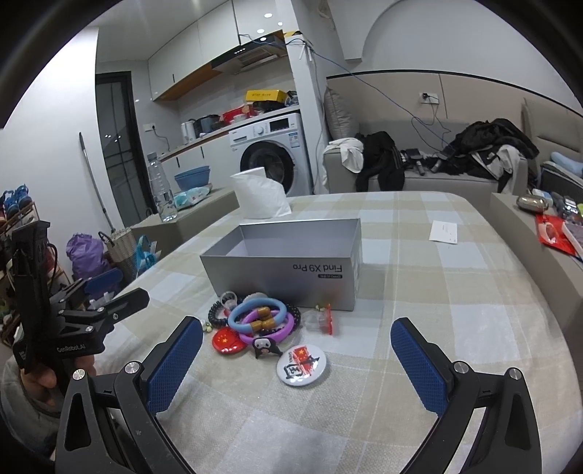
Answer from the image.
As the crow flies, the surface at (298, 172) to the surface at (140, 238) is 1.255 m.
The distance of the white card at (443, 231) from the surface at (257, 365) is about 0.351 m.
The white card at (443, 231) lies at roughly 0.328 m from the camera.
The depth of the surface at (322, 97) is 1.315 m.
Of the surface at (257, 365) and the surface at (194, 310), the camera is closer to the surface at (257, 365).
